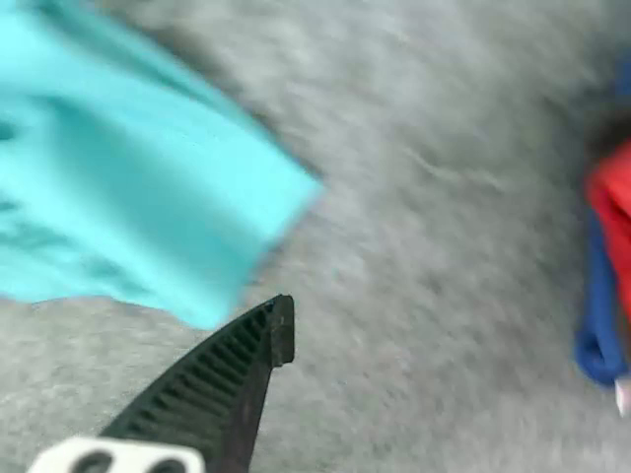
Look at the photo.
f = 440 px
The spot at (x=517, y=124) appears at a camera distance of 17.9 centimeters.
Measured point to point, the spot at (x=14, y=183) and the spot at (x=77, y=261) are 3.7 centimeters apart.
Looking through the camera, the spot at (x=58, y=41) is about 15.4 centimeters away.
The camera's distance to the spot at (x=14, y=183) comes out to 16.7 centimeters.
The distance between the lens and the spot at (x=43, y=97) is 16.3 centimeters.
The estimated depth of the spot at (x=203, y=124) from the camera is 17.2 centimeters.
